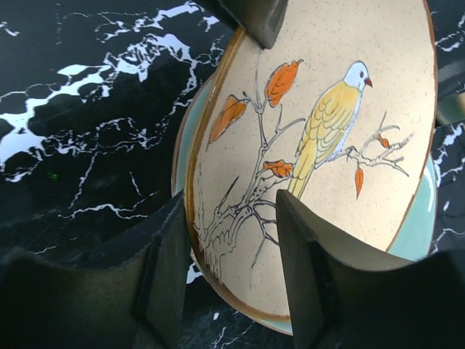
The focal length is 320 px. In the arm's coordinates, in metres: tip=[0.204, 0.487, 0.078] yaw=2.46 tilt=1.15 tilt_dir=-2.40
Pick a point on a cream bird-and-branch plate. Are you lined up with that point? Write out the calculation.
Cream bird-and-branch plate: pixel (322, 115)
Where the gripper would land, going straight down: (234, 197)
Error right in the image ≈ 0.042 m
Error up in the image ≈ 0.039 m
Image right, in the arm's axes = (cos(yaw), sin(yaw)) = (cos(2.46), sin(2.46)) = (-0.777, 0.630)
Image up, in the arm's axes = (-sin(yaw), cos(yaw)) = (-0.630, -0.777)
Move = error right · image right + error up · image up = 0.042 · (-0.777, 0.630) + 0.039 · (-0.630, -0.777) = (-0.057, -0.004) m
Target = tip + move = (0.204, 0.487) + (-0.057, -0.004) = (0.147, 0.483) m
Distance to move = √((-0.057)² + (-0.004)²) = 0.057 m
Lined up (within 0.02 m)? 0.057 ≥ 0.02, so no
